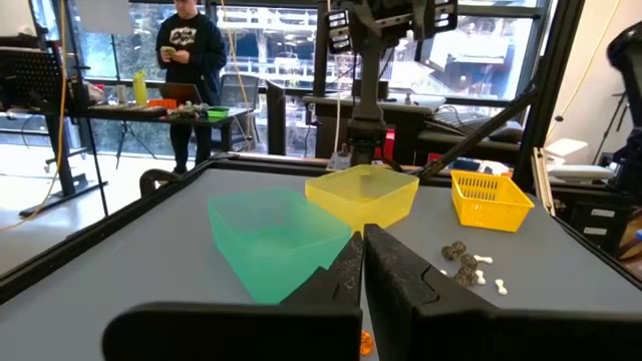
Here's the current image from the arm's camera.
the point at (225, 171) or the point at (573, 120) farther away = The point at (573, 120)
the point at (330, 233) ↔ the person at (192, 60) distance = 2.33 m
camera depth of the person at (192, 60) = 2.32 m
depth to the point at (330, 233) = 0.41 m
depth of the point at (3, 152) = 3.18 m
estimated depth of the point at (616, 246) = 0.75 m
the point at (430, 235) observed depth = 0.51 m
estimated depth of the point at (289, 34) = 2.96 m
